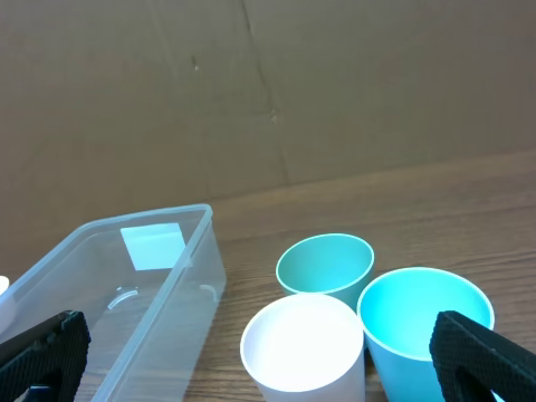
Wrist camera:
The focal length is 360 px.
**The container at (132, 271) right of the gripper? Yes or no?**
No

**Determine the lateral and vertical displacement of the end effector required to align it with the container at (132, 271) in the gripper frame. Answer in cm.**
The gripper should go 16.1 cm to the left and 20.9 cm down.

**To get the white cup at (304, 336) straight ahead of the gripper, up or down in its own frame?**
In the gripper's own frame, the vertical direction toward the white cup at (304, 336) is down.

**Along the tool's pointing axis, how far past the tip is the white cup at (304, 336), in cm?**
That'd be 10.6 cm.

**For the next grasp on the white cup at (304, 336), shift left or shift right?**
Right, judging by the image.

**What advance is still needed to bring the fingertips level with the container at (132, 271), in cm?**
31.5 cm ahead.

